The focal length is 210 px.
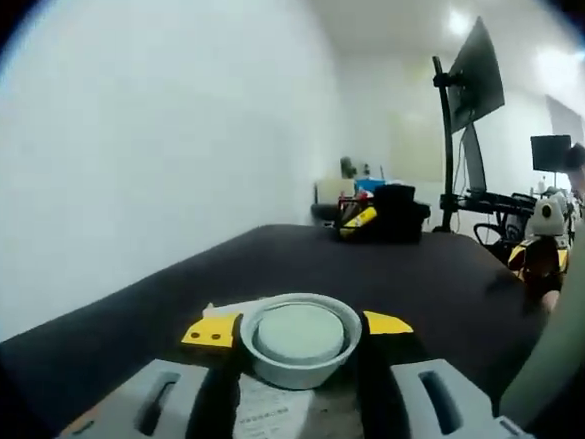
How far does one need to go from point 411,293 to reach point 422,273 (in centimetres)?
7.7

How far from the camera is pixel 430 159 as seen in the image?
74.10 inches

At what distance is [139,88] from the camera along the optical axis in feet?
0.841

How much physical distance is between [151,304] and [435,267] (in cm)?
47.3

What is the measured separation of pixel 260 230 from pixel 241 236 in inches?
3.02

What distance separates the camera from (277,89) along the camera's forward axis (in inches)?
29.58

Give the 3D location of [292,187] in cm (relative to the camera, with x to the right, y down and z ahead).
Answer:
(0.0, -14.4, 94.2)

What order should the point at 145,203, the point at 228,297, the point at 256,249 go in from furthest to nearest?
1. the point at 256,249
2. the point at 145,203
3. the point at 228,297

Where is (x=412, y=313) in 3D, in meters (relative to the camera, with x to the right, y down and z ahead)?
(0.145, 0.114, 0.207)

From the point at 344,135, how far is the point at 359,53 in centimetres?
111.2

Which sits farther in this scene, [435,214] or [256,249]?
[435,214]

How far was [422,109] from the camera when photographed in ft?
5.842

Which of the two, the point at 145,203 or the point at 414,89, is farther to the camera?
the point at 414,89

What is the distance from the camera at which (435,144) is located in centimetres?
182.3

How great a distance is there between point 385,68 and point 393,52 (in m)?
0.278

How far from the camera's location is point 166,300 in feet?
0.815

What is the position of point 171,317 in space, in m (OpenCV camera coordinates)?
(-0.153, 0.123, 0.213)

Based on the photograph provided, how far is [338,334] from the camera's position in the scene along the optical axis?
88 millimetres

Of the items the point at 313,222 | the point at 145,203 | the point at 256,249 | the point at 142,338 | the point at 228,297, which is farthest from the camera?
the point at 313,222

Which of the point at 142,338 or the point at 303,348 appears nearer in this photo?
the point at 303,348

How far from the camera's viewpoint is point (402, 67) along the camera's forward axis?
1.709 m

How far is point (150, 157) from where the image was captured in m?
0.318

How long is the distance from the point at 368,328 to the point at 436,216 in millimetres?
2474
